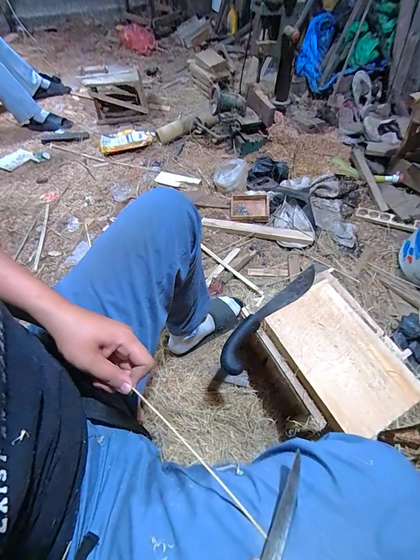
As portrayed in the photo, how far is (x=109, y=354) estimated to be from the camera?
333mm

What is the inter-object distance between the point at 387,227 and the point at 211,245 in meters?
0.762

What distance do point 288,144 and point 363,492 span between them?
1352 millimetres

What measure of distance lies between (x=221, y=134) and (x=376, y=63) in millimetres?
1016

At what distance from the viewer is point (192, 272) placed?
575mm

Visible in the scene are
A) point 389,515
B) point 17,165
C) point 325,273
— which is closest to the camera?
point 389,515

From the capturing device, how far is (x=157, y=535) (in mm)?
265

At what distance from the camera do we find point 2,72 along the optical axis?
1.410 m

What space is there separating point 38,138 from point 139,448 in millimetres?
1730

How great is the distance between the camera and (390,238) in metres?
1.131

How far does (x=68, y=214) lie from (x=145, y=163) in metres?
0.479

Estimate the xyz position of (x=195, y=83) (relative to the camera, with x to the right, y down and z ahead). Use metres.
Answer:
(-0.093, -1.281, 1.768)

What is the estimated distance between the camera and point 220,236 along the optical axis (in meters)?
1.117

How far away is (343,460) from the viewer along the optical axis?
278 mm

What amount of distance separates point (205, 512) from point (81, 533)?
0.128m

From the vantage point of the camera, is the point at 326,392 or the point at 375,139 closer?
the point at 326,392

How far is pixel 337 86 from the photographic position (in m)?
1.720

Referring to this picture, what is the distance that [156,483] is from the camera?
12.79 inches

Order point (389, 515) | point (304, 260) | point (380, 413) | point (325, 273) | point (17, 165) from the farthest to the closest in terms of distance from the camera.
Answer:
point (17, 165) → point (304, 260) → point (325, 273) → point (380, 413) → point (389, 515)

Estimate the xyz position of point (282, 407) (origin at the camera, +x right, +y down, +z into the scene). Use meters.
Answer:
(0.185, 0.328, 0.697)

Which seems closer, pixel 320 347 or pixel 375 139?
pixel 320 347

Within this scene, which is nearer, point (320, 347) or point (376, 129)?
point (320, 347)

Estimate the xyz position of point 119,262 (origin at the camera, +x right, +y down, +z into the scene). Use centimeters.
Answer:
(-13.9, -2.6, 41.8)
